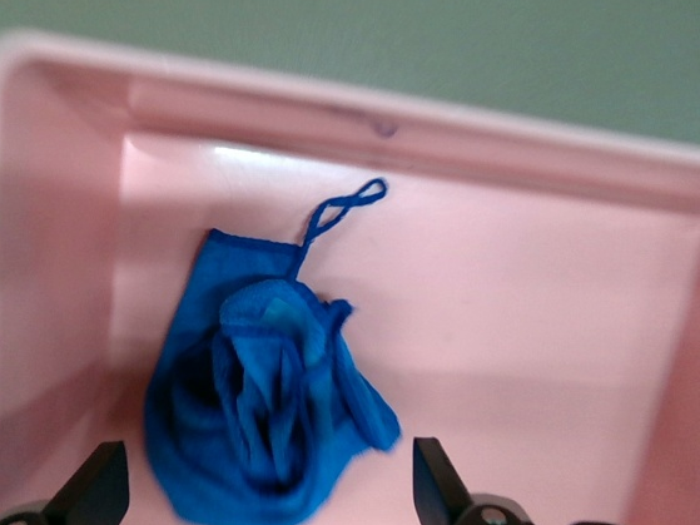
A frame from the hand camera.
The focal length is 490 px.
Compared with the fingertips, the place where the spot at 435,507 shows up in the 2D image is lower.
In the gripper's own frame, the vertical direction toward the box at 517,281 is up.
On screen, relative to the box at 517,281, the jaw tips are lower.
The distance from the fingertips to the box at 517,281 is 15.8 cm.
